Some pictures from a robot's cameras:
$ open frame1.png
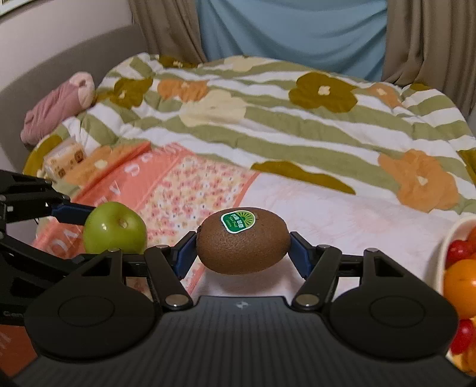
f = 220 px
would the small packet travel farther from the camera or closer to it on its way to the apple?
closer
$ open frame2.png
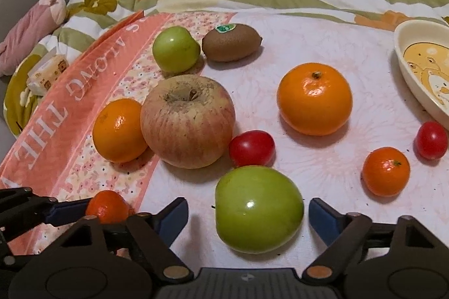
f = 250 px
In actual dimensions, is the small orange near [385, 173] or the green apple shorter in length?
the small orange
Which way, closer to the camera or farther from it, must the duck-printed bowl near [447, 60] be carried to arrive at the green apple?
closer
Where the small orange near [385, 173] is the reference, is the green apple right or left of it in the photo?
left
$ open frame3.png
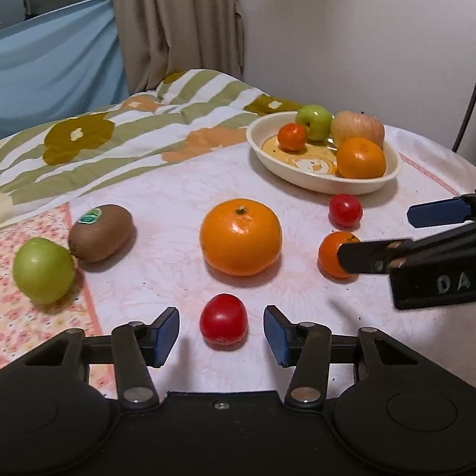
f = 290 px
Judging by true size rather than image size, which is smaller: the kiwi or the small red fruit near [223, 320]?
the small red fruit
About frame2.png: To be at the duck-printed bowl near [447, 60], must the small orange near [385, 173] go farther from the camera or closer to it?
farther
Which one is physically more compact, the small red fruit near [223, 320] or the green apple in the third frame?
the small red fruit
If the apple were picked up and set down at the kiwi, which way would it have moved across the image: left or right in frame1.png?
right
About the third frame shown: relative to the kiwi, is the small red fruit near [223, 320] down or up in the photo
down
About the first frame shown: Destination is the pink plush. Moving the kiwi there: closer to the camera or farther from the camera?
farther
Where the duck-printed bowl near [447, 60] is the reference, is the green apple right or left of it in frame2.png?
left
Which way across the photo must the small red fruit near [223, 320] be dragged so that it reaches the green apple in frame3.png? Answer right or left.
left
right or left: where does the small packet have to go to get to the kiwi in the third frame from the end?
right
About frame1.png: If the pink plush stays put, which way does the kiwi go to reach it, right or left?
left
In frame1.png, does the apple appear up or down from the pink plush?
down
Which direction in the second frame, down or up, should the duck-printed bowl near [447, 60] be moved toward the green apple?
down
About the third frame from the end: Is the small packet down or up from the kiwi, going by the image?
up
